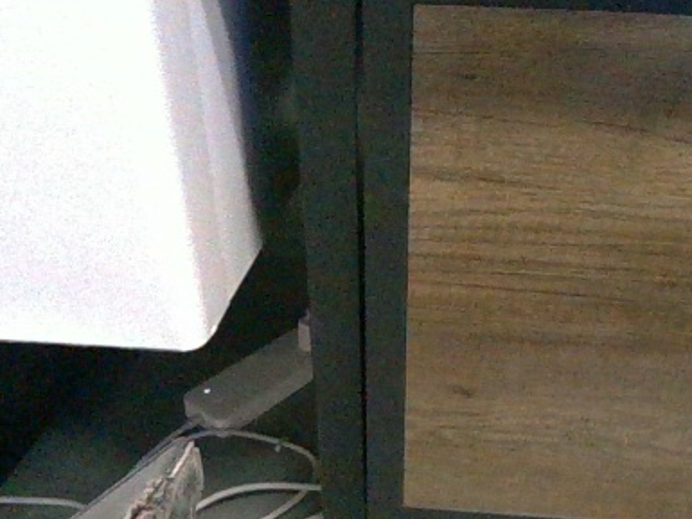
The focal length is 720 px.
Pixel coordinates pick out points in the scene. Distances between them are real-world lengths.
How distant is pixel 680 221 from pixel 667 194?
0.81 inches

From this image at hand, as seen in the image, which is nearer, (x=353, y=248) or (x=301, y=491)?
(x=353, y=248)

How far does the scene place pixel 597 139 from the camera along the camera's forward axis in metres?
0.414

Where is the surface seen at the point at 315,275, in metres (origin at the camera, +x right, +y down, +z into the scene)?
(-0.020, 0.012, 0.501)

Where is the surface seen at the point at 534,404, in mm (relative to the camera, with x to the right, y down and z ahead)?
(141, 109, 521)

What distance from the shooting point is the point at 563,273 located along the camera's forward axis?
0.461 meters

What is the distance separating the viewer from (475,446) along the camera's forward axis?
1.823 feet

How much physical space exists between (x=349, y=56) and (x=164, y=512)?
360mm

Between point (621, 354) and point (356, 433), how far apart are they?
22.0 centimetres

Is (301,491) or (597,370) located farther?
(301,491)

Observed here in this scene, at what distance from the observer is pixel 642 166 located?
41.6 cm

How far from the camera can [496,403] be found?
0.527 m

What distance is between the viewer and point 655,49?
38.7 centimetres

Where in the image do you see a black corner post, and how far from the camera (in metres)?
(324, 239), 0.484 metres

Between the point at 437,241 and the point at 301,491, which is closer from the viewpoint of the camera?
the point at 437,241

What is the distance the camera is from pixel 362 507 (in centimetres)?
63.4

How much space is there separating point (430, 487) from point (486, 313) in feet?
0.626

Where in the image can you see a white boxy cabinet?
(29,96)

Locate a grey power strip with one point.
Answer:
(245, 388)

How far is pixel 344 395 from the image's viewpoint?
559 millimetres
